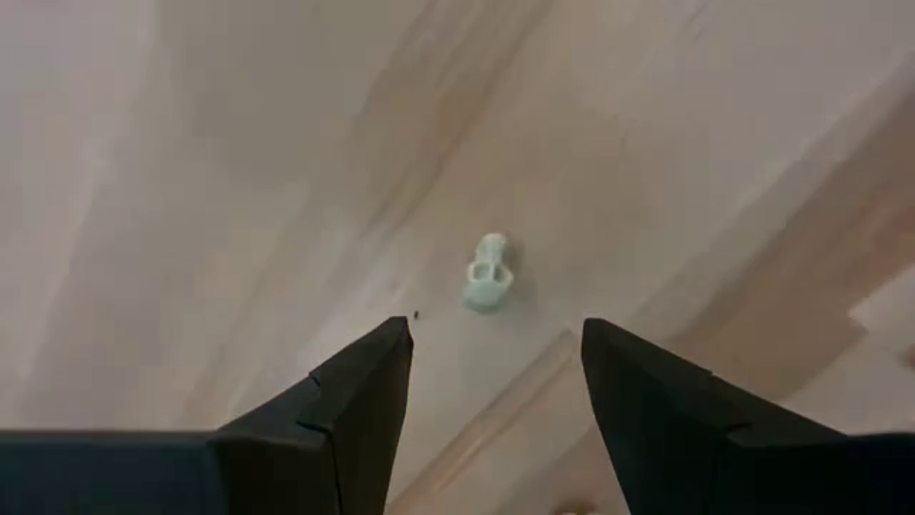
Question: What is the depth gap between the gripper fingertips and the pale whitish trinket near <486, 272>, along the approach direction only, in cm? A rough figure will do.
Answer: 2

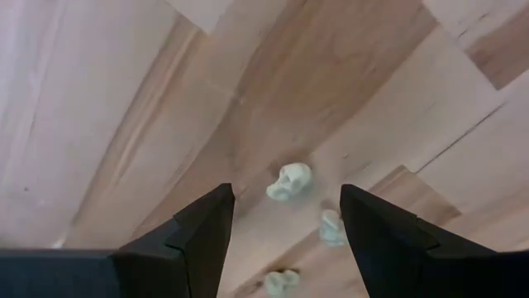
Question: What is the depth gap between the gripper fingertips and the Halloween decoration near <288, 180>, along the approach direction only, in cm? A rough figure will do.
Answer: 1

